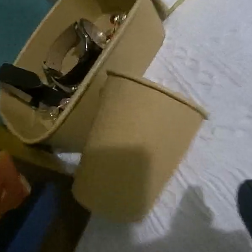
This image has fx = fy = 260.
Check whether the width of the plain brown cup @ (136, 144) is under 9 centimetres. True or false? true
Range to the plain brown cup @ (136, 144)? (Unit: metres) 0.148 metres
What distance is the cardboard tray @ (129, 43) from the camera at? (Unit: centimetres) 19.9 centimetres
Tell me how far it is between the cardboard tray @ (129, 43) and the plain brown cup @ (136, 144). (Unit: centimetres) 8.9 centimetres
